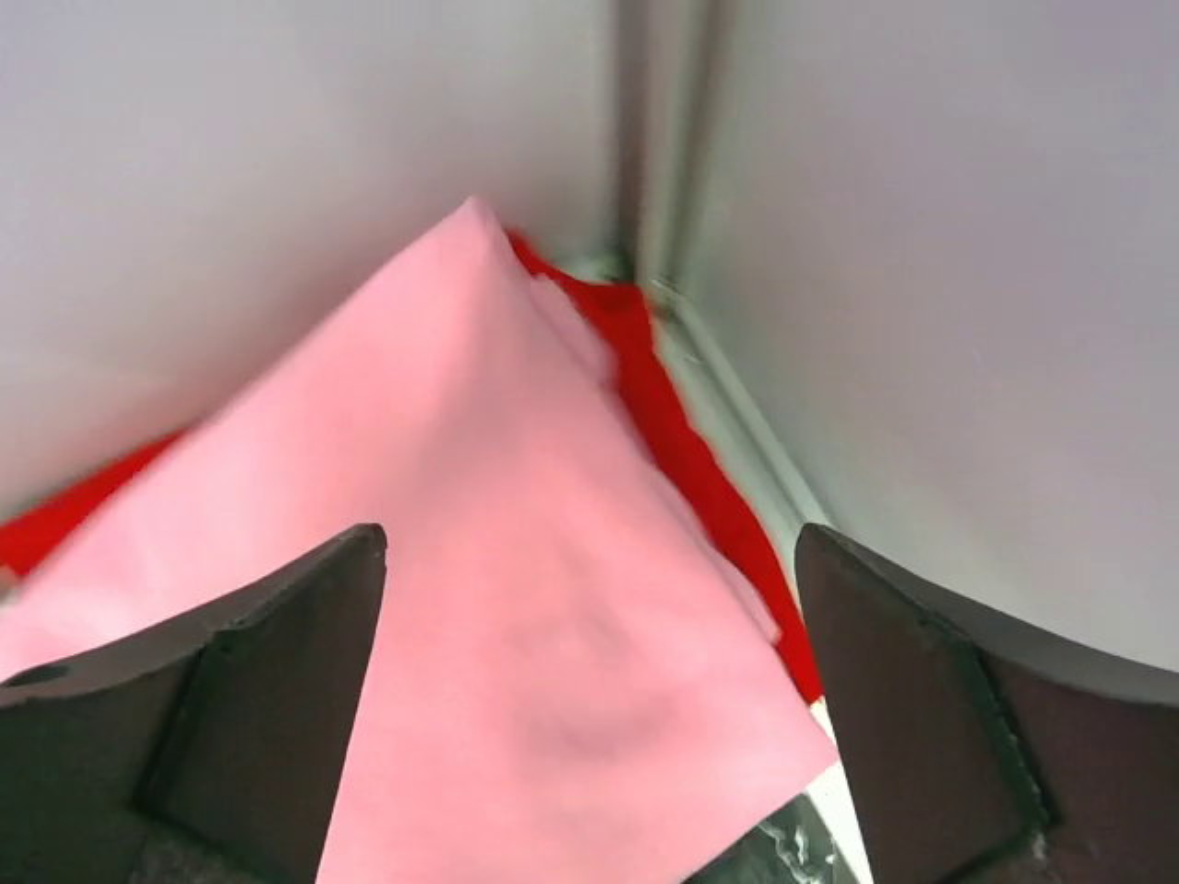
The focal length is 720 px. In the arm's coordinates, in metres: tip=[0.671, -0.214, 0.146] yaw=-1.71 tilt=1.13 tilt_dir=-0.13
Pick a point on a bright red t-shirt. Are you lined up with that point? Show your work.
Bright red t-shirt: at (673, 435)
Where the gripper would land, going straight down: (599, 575)
Gap right in the picture ≈ 0.026 m
Gap up in the picture ≈ 0.050 m
Picture right, in the arm's axes = (cos(yaw), sin(yaw)) = (cos(-1.71), sin(-1.71)) = (-0.139, -0.990)
Picture up, in the arm's axes = (-sin(yaw), cos(yaw)) = (0.990, -0.139)
Move = gap right × picture right + gap up × picture up = 0.026 × (-0.139, -0.990) + 0.050 × (0.990, -0.139) = (0.046, -0.033) m
New position = tip + move = (0.671, -0.214) + (0.046, -0.033) = (0.717, -0.247) m
Length of the move = √(0.046² + (-0.033)²) = 0.057 m
Lined up (within 0.02 m)? 0.057 ≥ 0.02, so no
